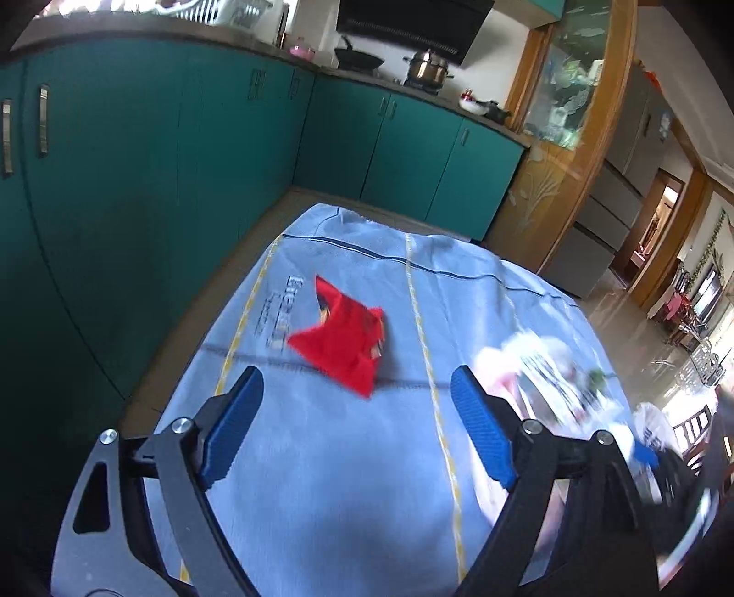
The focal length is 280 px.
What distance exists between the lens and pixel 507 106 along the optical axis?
152.1 cm

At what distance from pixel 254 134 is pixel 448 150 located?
108.0cm

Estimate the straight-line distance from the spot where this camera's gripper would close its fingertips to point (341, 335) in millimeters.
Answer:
68

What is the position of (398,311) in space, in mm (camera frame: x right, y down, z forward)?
(42, 15, 279)

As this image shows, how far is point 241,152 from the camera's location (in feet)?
2.617

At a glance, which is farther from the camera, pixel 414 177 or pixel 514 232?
pixel 414 177

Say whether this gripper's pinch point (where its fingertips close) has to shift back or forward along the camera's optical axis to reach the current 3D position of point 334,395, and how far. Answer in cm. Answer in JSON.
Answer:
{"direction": "forward", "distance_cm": 6.0}

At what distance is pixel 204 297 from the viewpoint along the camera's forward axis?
2.909 feet

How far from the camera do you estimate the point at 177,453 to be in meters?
0.056

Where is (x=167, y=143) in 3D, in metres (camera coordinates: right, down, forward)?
(-0.391, -0.314, 0.424)

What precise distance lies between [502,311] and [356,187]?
145.5 centimetres

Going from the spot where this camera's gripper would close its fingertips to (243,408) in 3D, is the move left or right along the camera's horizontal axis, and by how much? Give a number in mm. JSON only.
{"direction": "left", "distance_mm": 40}

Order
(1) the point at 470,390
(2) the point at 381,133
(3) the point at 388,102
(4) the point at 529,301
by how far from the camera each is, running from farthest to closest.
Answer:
1. (2) the point at 381,133
2. (3) the point at 388,102
3. (4) the point at 529,301
4. (1) the point at 470,390

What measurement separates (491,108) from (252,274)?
1826 millimetres

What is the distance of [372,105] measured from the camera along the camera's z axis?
4.213ft

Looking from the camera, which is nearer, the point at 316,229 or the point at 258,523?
the point at 258,523

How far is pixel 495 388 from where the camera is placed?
0.151 m

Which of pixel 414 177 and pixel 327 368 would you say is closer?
pixel 327 368

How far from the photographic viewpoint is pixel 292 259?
0.290 m

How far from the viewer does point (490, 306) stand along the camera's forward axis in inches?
12.33

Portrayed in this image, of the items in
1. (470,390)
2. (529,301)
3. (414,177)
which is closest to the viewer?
(470,390)

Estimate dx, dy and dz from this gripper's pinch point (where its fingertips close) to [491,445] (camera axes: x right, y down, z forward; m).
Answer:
(0.041, 0.010, -0.062)

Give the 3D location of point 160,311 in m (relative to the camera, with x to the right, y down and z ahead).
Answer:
(-0.515, 0.041, 0.613)

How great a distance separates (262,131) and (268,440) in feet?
3.485

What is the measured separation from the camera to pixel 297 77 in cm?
95.8

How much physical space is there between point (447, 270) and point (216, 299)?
2.664 ft

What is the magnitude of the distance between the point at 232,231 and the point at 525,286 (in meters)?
0.969
